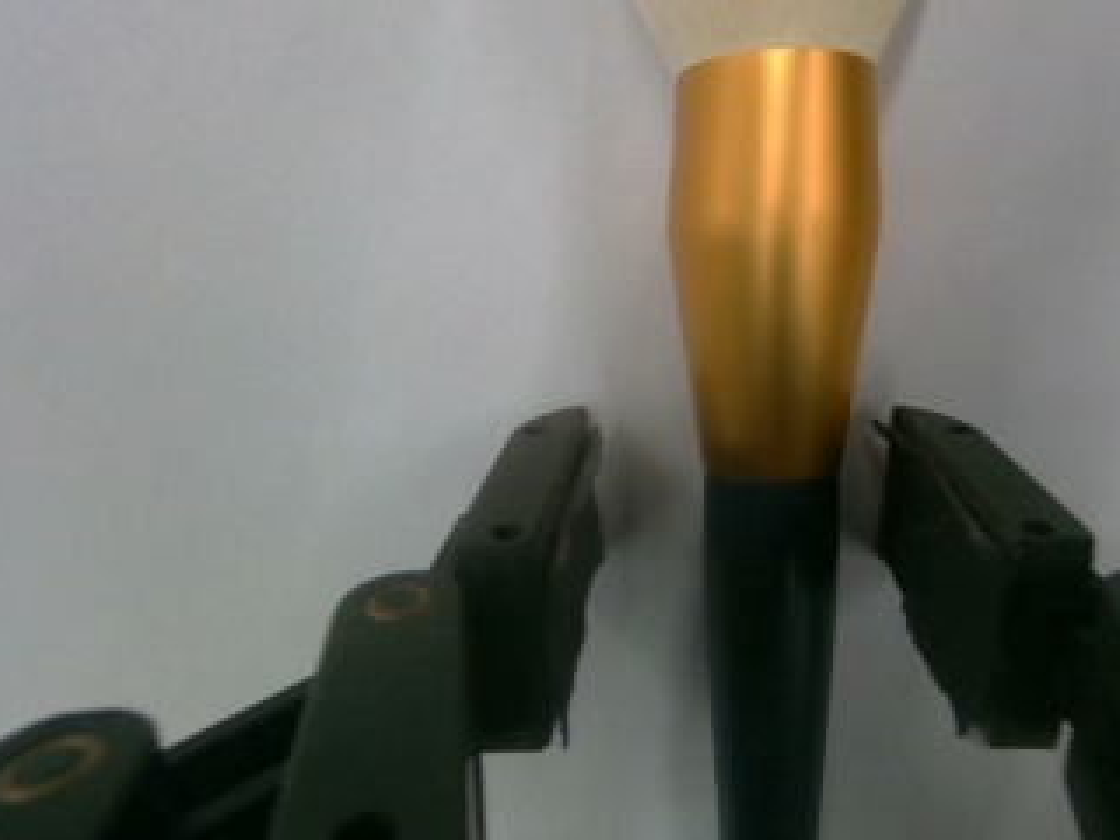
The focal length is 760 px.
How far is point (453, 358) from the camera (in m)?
0.104
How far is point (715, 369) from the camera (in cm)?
8.5
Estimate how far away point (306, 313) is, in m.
0.103
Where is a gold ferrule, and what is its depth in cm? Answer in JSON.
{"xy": [775, 183], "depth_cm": 7.7}
